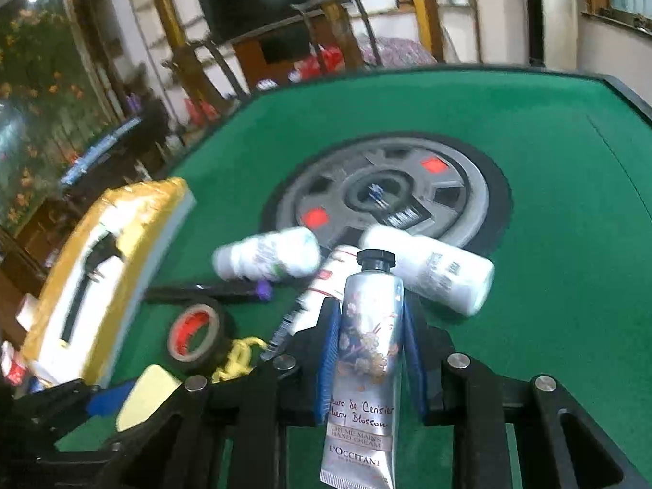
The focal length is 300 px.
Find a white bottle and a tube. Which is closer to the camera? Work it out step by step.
White bottle: at (274, 256), depth ~ 18.9 cm
Tube: at (362, 419), depth ~ 9.2 cm
Depths: 9.2 < 18.9
Closer to the camera: tube
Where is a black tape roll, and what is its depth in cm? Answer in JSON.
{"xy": [205, 310], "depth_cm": 18.6}
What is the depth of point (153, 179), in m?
0.451
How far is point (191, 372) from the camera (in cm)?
15.3
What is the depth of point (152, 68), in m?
2.132
